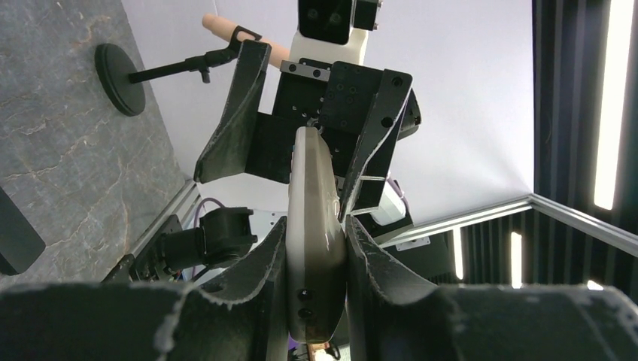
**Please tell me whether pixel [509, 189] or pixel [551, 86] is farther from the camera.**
pixel [551, 86]

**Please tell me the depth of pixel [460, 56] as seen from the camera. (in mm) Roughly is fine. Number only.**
802

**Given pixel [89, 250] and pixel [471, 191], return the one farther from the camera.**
pixel [471, 191]

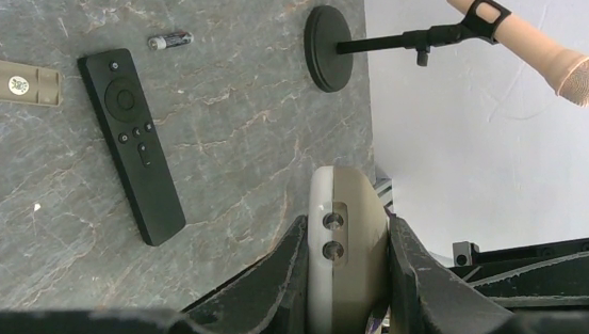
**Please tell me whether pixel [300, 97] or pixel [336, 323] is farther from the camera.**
pixel [300, 97]

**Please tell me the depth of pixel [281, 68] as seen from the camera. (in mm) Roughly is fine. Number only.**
545

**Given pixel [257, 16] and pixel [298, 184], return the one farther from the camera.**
pixel [298, 184]

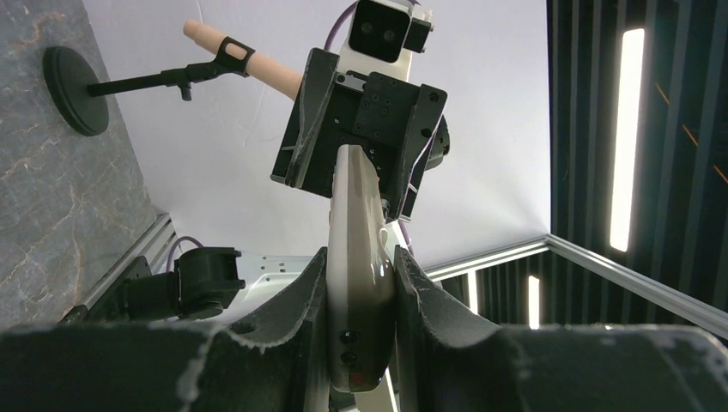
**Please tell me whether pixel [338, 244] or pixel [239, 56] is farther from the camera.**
pixel [239, 56]

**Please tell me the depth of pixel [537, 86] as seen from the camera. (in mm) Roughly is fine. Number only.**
888

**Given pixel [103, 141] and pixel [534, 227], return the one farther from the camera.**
pixel [534, 227]

